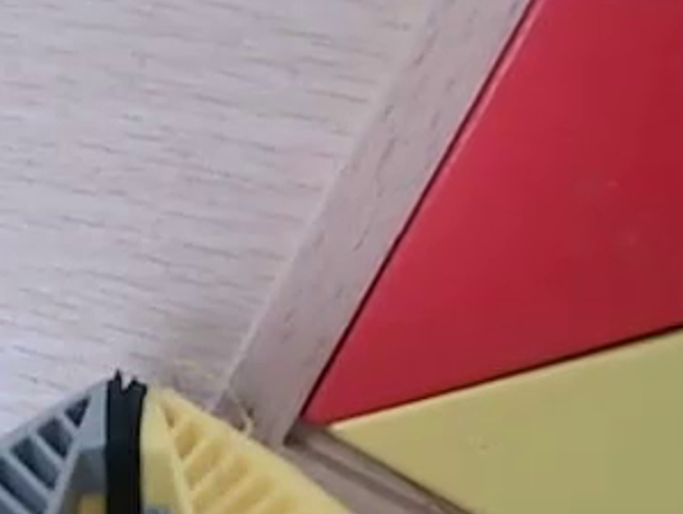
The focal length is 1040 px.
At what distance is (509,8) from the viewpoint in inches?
5.05

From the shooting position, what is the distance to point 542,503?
0.133 m

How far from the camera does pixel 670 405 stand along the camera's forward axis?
132mm

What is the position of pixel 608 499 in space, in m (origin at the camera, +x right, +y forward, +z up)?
(0.032, 0.133, -0.029)

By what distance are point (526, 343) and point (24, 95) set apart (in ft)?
0.225

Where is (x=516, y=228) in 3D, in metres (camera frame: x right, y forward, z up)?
(0.021, 0.129, 0.003)

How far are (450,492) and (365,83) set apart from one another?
0.168 feet

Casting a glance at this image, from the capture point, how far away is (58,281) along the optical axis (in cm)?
12.8

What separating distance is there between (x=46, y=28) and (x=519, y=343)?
6.9 centimetres

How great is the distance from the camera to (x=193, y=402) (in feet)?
0.429

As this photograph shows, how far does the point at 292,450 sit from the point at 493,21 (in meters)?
0.058

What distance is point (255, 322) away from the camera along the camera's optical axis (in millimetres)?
131

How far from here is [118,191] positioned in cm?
12.8

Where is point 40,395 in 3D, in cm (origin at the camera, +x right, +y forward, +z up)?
(-3.8, 12.9, -1.8)

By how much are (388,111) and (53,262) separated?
0.046 meters

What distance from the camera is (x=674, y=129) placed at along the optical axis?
13.0cm

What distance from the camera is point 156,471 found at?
0.112m
